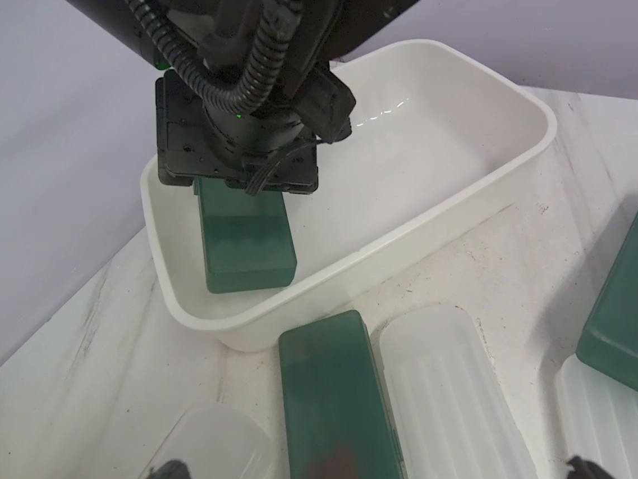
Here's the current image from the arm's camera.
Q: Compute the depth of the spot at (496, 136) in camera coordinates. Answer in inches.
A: About 14.9 in from the camera.
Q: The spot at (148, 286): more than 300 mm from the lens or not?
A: yes
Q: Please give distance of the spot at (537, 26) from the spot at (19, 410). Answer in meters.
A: I get 0.683 m.
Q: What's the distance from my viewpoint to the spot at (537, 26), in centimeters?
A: Around 47.6 cm.
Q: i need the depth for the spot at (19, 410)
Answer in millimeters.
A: The depth is 364 mm.
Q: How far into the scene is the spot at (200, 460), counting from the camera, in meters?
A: About 0.287 m.
